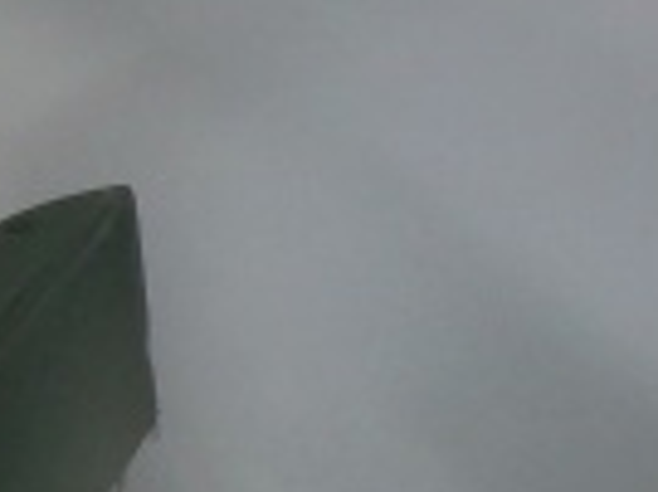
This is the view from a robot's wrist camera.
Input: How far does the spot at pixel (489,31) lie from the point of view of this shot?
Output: About 17.3 centimetres
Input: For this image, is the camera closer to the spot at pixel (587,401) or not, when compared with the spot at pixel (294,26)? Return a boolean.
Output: True
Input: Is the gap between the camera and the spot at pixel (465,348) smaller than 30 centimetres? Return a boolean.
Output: True
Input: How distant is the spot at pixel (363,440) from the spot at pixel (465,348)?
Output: About 1.8 centimetres
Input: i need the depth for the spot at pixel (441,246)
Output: About 15.5 centimetres
